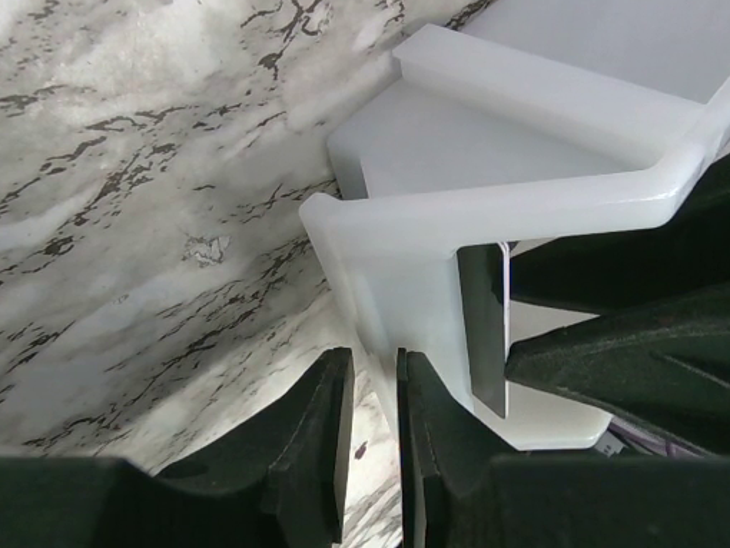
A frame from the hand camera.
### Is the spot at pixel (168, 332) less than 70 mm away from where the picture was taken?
no

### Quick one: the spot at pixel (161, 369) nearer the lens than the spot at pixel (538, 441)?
yes

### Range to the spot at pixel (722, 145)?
around 102 mm

